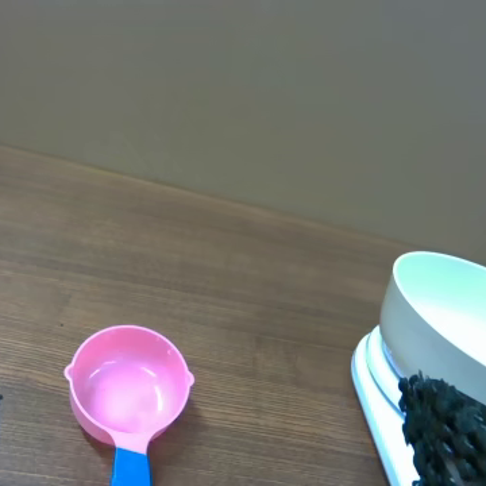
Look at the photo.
Input: Does the right half of the photo contain less or more of the scale at <373, 369> than the left half?
[A] less
[B] more
Output: B
Input: To tow the scale at <373, 369> further from the centre of the photo, which side of it should the rope be tied to, right or left?
[A] right
[B] left
Output: A
